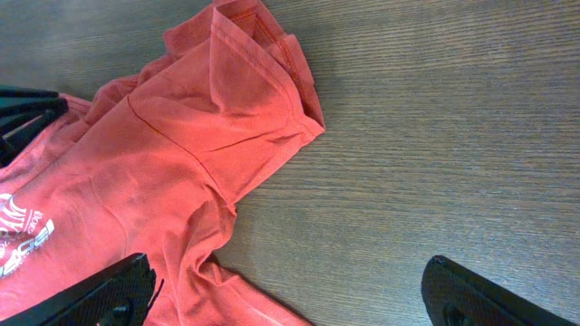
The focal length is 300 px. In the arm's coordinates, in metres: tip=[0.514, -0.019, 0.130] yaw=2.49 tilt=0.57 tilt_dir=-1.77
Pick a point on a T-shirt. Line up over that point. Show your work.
T-shirt: pixel (125, 184)
Going straight down, the gripper lands at: (336, 221)
Error right in the picture ≈ -0.178 m
Error up in the picture ≈ 0.027 m
Picture right, in the arm's axes = (cos(yaw), sin(yaw)) = (cos(2.49), sin(2.49)) = (-0.795, 0.606)
Picture up, in the arm's axes = (-sin(yaw), cos(yaw)) = (-0.606, -0.795)
Move = error right × picture right + error up × picture up = -0.178 × (-0.795, 0.606) + 0.027 × (-0.606, -0.795) = (0.125, -0.129) m
New position = tip + move = (0.514, -0.019) + (0.125, -0.129) = (0.639, -0.148) m
Distance to move = √(0.125² + (-0.129)²) = 0.180 m
Already lined up (within 0.02 m)? 0.180 ≥ 0.02, so no
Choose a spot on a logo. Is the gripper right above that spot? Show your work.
Logo: pixel (24, 234)
Going straight down, the gripper lands at: (336, 221)
Error right in the picture ≈ -0.317 m
Error up in the picture ≈ -0.024 m
Picture right, in the arm's axes = (cos(yaw), sin(yaw)) = (cos(2.49), sin(2.49)) = (-0.795, 0.606)
Picture up, in the arm's axes = (-sin(yaw), cos(yaw)) = (-0.606, -0.795)
Move = error right × picture right + error up × picture up = -0.317 × (-0.795, 0.606) + (-0.024) × (-0.606, -0.795) = (0.267, -0.173) m
New position = tip + move = (0.514, -0.019) + (0.267, -0.173) = (0.781, -0.192) m
Distance to move = √(0.267² + (-0.173)²) = 0.318 m
Lined up (within 0.02 m)? 0.318 ≥ 0.02, so no
